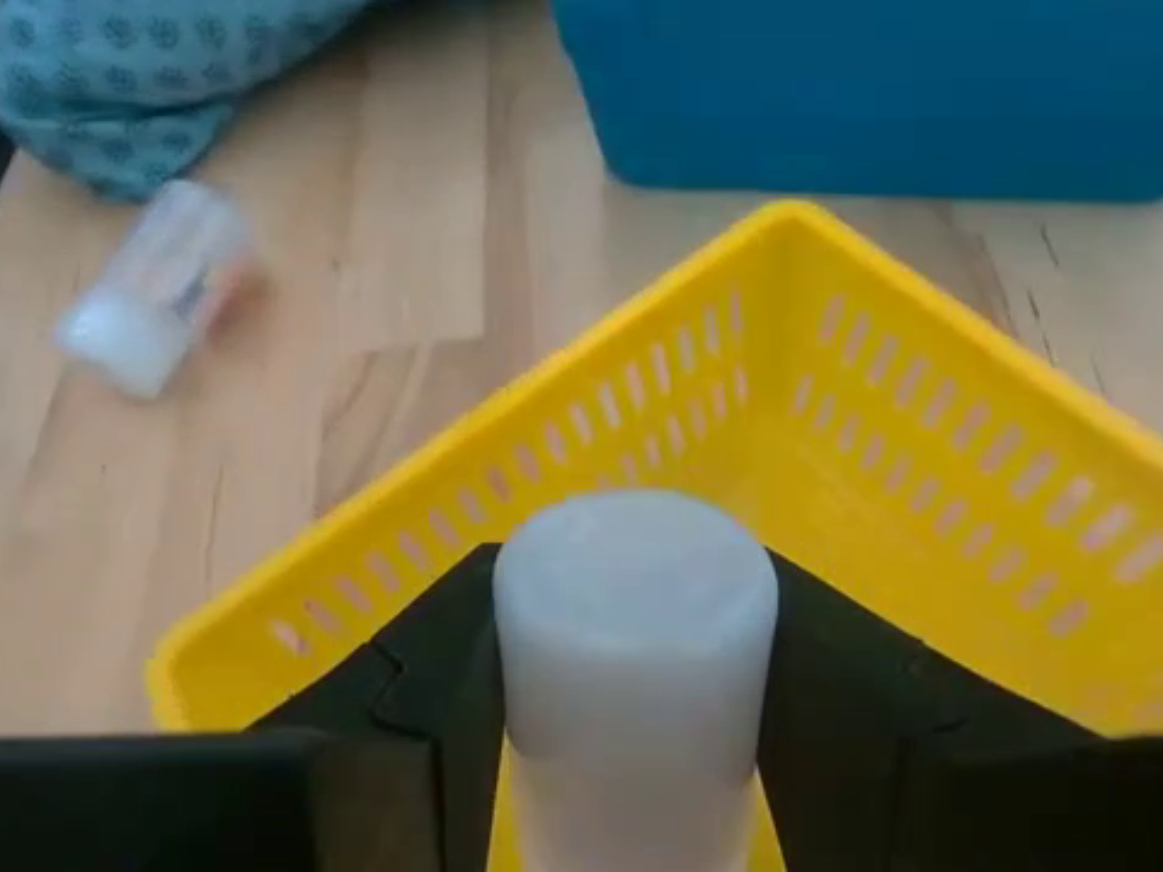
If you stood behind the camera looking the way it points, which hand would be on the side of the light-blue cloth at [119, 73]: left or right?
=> Left.
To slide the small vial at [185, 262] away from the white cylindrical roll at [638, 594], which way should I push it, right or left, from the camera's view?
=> Left.
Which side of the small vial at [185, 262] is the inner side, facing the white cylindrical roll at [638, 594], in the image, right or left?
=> Right.
